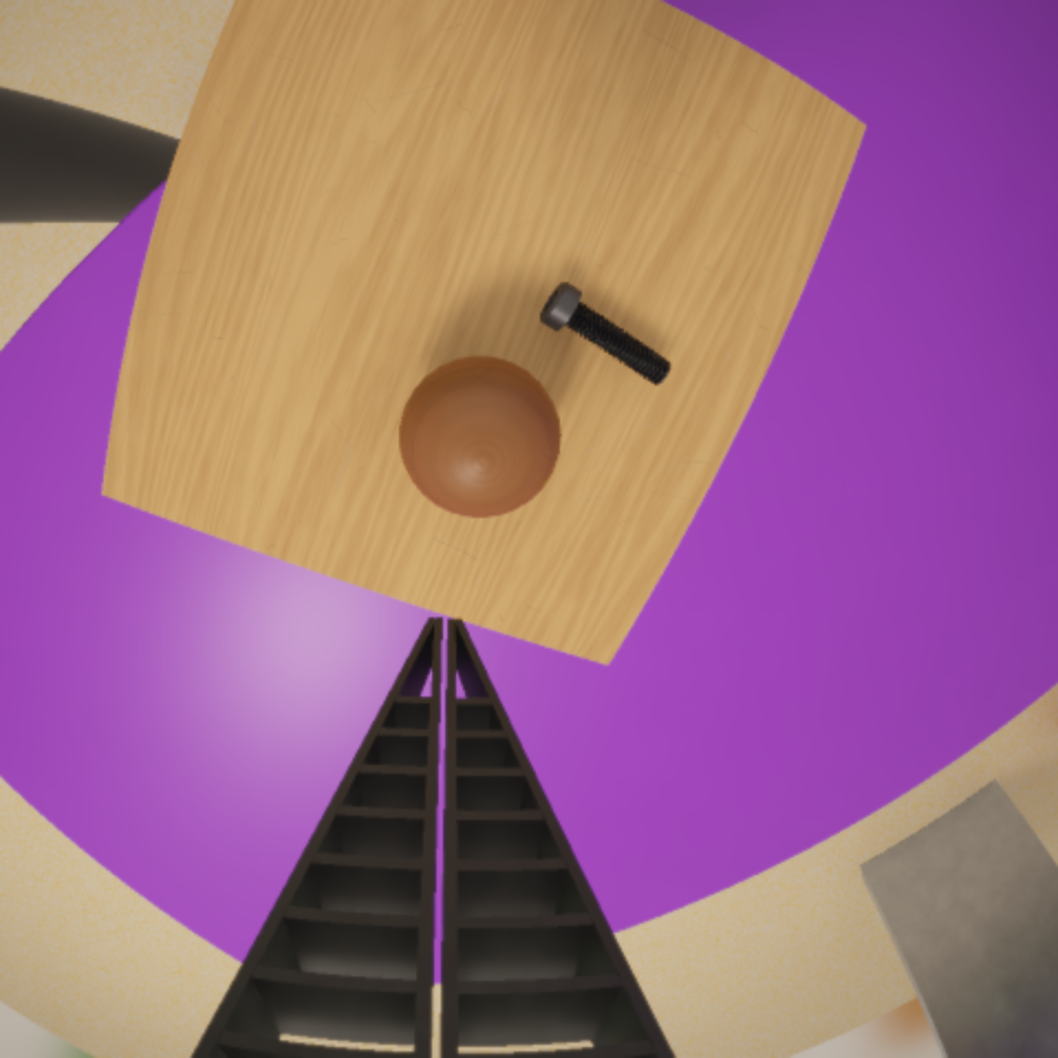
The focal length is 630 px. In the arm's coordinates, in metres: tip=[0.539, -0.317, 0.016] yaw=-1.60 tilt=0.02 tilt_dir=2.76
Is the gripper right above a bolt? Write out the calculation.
Bolt: pixel (602, 333)
Going straight down, the gripper lands at: (450, 481)
Gap right in the picture ~ 0.055 m
Gap up in the picture ~ 0.046 m
Picture right, in the arm's axes = (cos(yaw), sin(yaw)) = (cos(-1.60), sin(-1.60)) = (-0.029, -1.000)
Picture up, in the arm's axes = (-sin(yaw), cos(yaw)) = (1.000, -0.029)
Move = gap right * picture right + gap up * picture up = 0.055 * (-0.029, -1.000) + 0.046 * (1.000, -0.029) = (0.044, -0.056) m
Goal = tip + move = (0.539, -0.317) + (0.044, -0.056) = (0.583, -0.373) m
Distance to move = sqrt(0.044**2 + (-0.056)**2) = 0.071 m
Lined up (within 0.02 m)? 0.071 >= 0.02, so no
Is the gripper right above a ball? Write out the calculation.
Ball: pixel (479, 437)
Going straight down, the gripper lands at: (450, 481)
Gap right in the picture ~ 0.009 m
Gap up in the picture ~ 0.016 m
Picture right, in the arm's axes = (cos(yaw), sin(yaw)) = (cos(-1.60), sin(-1.60)) = (-0.029, -1.000)
Picture up, in the arm's axes = (-sin(yaw), cos(yaw)) = (1.000, -0.029)
Move = gap right * picture right + gap up * picture up = 0.009 * (-0.029, -1.000) + 0.016 * (1.000, -0.029) = (0.016, -0.009) m
Goal = tip + move = (0.539, -0.317) + (0.016, -0.009) = (0.555, -0.326) m
Distance to move = sqrt(0.016**2 + (-0.009)**2) = 0.018 m
Lined up (within 0.02 m)? 0.018 < 0.02, so yes
